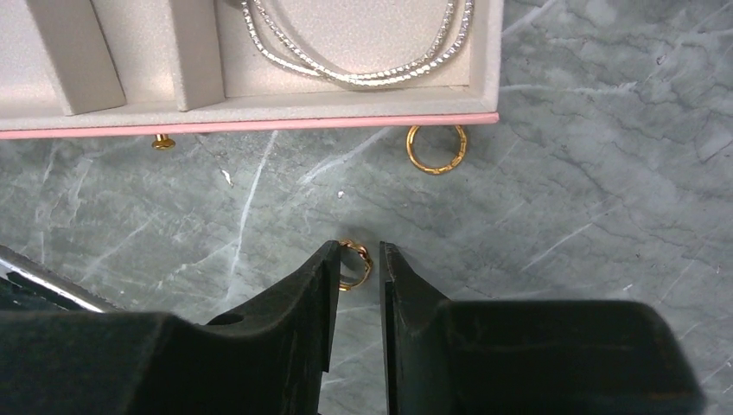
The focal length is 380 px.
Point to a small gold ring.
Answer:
(354, 264)

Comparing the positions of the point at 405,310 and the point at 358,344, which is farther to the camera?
the point at 358,344

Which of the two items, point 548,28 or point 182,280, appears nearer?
point 548,28

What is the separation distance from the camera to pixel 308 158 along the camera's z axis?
142 mm

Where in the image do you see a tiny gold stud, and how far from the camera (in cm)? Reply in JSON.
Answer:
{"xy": [162, 143], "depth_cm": 12.7}

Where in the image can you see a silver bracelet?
(346,52)

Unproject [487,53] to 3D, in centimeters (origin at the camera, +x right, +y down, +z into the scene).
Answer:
(2.9, -3.9, 9.6)

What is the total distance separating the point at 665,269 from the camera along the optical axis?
0.469 feet

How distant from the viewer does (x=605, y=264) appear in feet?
0.475

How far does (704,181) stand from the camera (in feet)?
0.428

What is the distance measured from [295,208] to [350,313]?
53 mm

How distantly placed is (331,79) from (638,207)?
0.119m

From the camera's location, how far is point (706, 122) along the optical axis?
12.4 cm

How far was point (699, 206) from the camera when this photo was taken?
5.26 inches

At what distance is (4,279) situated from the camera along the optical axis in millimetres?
177

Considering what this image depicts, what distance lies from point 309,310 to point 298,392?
0.061 ft

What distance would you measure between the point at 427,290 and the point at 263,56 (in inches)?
3.67

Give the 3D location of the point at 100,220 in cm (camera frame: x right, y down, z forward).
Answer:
(-11.8, 0.6, 16.1)

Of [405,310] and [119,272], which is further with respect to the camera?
[119,272]

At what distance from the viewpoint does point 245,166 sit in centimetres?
14.6
